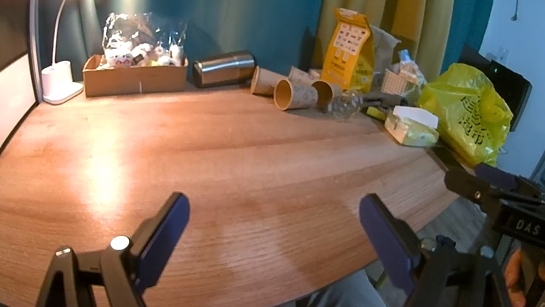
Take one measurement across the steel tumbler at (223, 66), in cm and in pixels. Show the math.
True size ≈ 7.9 cm
Edges: (222, 54), (226, 85)
Size in the image = √((226 - 222)² + (85 - 54)²) = 31 px
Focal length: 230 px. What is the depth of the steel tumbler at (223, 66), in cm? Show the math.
Distance from the camera = focal length × true size / size in the image = 230 × 7.9 / 31 = 58.6 cm
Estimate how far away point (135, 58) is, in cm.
42.1
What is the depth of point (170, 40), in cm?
50.8
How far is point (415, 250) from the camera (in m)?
0.066
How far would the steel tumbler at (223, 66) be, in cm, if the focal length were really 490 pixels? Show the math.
Distance from the camera = focal length × true size / size in the image = 490 × 7.9 / 31 = 124.9 cm
